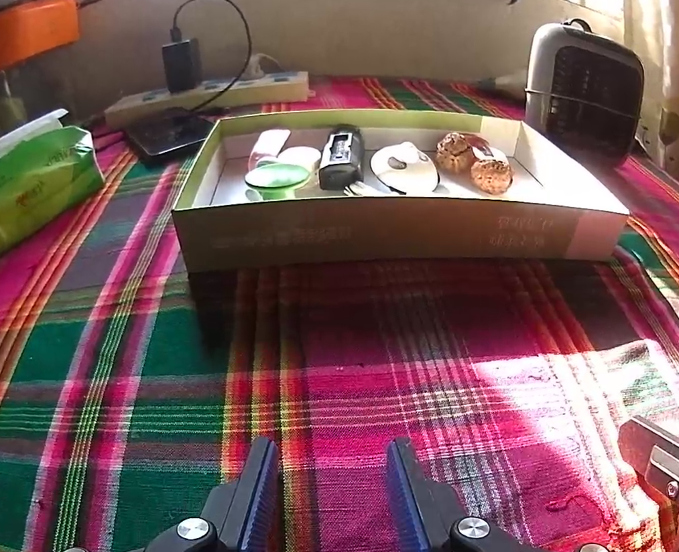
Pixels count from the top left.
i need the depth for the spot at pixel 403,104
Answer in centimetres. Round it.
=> 45
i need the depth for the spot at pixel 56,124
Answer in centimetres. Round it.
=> 26
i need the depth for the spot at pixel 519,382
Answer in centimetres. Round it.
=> 14
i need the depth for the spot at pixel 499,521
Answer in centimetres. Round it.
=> 10
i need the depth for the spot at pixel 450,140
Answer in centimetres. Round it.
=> 27
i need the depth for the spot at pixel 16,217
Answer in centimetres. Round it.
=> 22
